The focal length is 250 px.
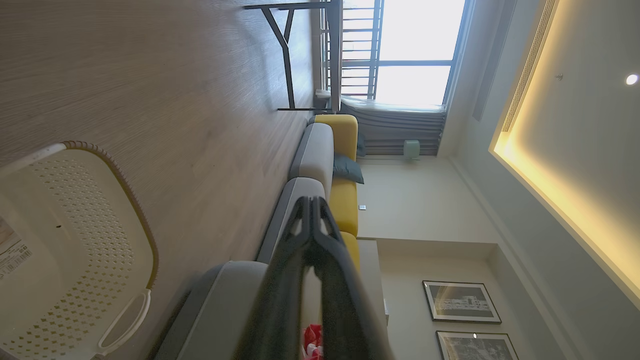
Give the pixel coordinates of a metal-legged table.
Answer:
(300, 50)

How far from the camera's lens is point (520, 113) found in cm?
252.0

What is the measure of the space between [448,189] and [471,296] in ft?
4.432

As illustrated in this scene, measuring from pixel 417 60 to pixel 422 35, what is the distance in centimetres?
30.3

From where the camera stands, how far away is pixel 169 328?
0.694 m

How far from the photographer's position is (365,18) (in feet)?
10.202

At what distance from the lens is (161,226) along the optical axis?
669 mm

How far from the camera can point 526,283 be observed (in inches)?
81.66

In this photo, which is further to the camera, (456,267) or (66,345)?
(456,267)

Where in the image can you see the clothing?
(312,340)

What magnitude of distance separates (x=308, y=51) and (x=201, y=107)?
7.770 feet

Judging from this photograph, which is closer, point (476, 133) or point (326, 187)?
point (326, 187)

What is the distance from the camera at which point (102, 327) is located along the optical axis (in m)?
0.366

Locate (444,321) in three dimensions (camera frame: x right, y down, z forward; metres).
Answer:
(1.136, 1.348, 2.131)

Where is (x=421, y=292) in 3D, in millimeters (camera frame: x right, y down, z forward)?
(1017, 1185, 2357)

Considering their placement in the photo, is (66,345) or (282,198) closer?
(66,345)

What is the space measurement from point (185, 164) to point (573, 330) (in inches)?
110.67

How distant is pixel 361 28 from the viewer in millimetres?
3173

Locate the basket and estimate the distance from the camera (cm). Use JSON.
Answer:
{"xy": [99, 240], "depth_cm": 43.1}

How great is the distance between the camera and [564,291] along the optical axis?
183.9 cm
